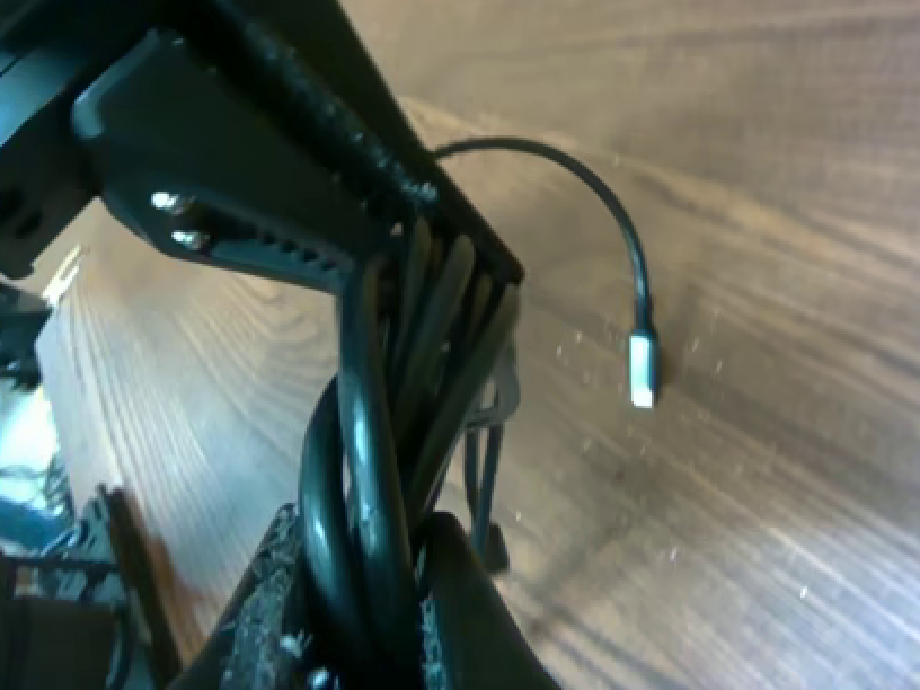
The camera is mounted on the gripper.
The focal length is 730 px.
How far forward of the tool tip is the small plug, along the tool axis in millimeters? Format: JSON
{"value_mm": 178}

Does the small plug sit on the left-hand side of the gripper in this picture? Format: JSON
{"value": false}

